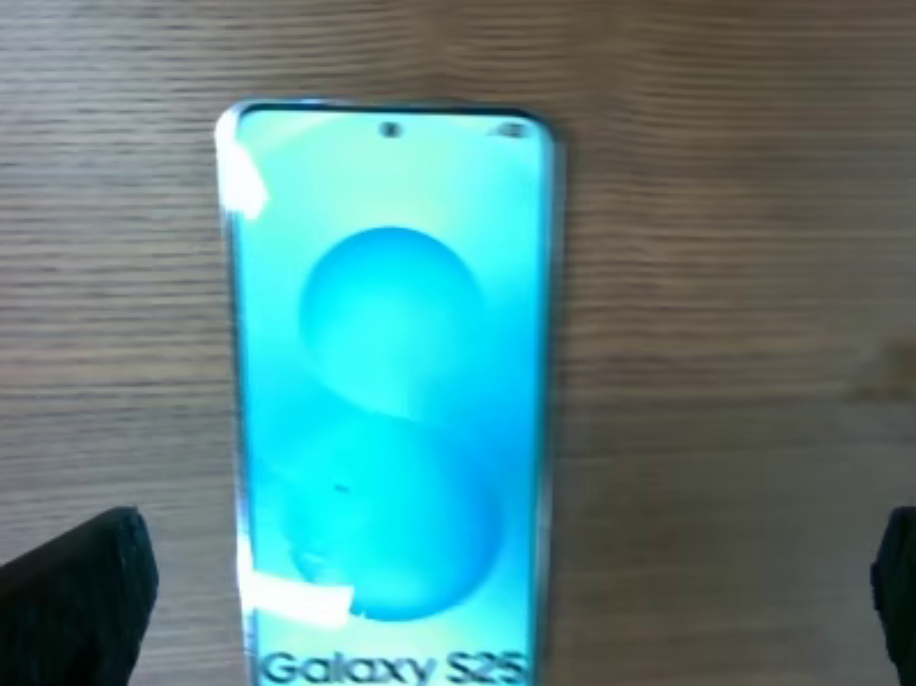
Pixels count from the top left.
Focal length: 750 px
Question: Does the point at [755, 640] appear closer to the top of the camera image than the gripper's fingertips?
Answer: no

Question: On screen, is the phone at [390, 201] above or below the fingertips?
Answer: above

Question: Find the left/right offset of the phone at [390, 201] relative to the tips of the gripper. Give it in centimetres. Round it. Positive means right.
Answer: -3

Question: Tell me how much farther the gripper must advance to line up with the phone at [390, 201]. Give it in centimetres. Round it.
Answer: 8

